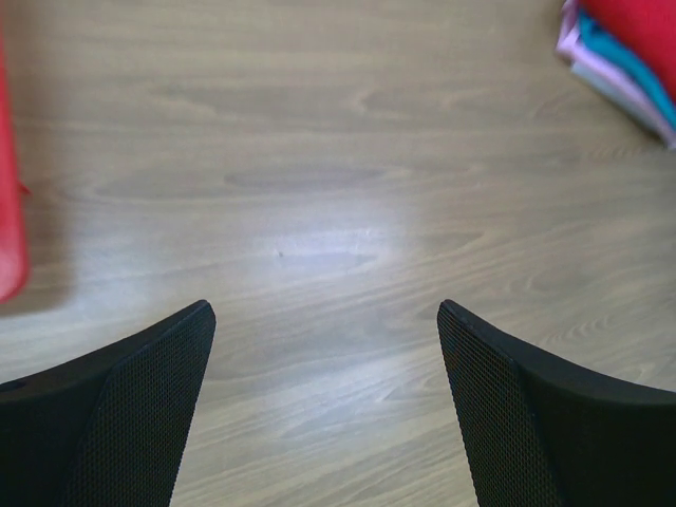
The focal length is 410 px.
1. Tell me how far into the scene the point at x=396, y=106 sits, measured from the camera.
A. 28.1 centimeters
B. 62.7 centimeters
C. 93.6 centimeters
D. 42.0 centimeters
D.
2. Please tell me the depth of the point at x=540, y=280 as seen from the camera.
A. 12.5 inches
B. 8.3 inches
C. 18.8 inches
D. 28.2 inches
C.
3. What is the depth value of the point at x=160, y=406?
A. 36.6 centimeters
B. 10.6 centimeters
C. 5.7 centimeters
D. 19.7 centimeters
B.
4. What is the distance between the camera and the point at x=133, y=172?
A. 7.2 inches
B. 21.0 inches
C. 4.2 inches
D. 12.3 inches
D.
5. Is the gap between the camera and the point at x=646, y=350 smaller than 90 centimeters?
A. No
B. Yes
B.
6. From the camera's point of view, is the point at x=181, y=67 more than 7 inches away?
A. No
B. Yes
B.
